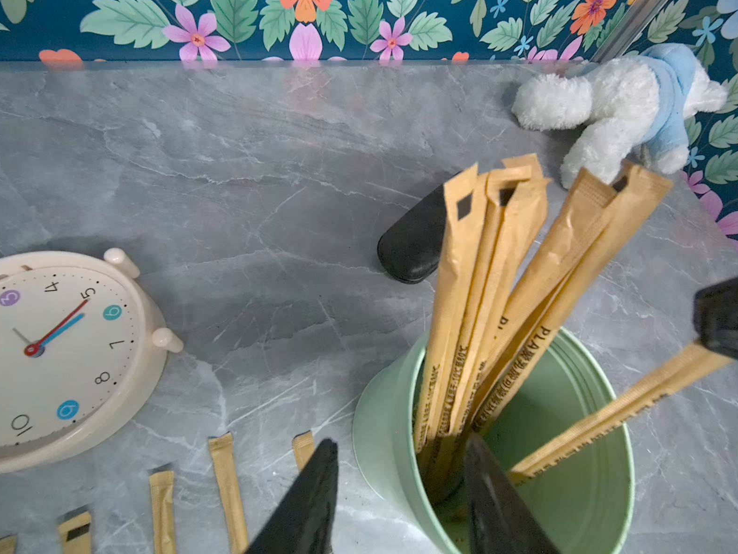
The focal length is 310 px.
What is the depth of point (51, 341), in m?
0.200
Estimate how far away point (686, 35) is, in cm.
54.7
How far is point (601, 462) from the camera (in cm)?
14.4
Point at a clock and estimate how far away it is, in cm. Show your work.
Location: (73, 340)
Opposite edges: (70, 252), (79, 452)
Size in pixels = sqrt((79 - 70)^2 + (452 - 252)^2) = 200 px
Real size: about 12.3 cm
Distance = focal length * real size / size in pixels = 310 * 12.3 / 200 = 19.1 cm
